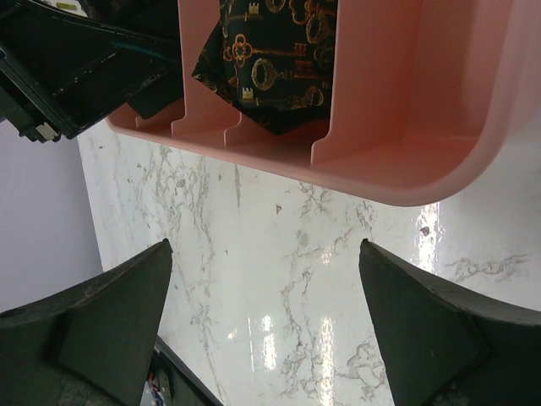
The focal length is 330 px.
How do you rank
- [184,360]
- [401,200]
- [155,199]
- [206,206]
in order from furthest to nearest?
[184,360] → [155,199] → [206,206] → [401,200]

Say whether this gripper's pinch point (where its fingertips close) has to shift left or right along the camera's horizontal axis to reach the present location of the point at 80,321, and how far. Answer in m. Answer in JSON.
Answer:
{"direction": "left", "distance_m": 0.043}

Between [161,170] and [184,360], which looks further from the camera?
[184,360]

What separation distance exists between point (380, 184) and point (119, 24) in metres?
0.204

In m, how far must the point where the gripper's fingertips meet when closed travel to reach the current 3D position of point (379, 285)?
0.052

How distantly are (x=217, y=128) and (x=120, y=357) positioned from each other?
0.529ft

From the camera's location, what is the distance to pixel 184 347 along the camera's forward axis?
0.503m

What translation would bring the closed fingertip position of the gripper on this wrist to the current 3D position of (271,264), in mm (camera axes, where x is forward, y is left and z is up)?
(147, -5, -33)

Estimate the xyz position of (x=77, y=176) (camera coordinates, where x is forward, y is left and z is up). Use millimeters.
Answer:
(775, 453, 65)

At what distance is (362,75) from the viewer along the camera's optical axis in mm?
136

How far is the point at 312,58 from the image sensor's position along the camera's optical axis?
0.126 m

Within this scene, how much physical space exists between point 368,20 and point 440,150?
0.217 ft

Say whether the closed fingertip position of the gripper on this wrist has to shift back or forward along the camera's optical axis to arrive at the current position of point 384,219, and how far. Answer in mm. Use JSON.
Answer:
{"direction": "forward", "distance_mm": 53}

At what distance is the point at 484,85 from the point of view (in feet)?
0.479

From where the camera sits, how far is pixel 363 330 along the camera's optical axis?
233 millimetres

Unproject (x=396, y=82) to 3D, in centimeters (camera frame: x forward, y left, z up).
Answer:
(15.7, -6.1, 5.8)

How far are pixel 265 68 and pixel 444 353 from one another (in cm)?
10.5

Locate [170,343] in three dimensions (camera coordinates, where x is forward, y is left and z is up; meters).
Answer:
(0.549, 0.165, -0.234)

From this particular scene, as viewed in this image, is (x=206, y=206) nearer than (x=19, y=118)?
No

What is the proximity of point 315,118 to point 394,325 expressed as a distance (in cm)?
12.2

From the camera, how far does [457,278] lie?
176mm

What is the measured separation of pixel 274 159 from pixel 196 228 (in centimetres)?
26.3

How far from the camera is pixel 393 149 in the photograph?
153 mm

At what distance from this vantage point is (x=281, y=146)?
17.1cm

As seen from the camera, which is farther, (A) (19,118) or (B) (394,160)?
(A) (19,118)

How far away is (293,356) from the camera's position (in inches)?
11.82

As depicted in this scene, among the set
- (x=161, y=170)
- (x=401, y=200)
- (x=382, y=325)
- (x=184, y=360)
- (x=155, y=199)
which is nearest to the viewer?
(x=401, y=200)
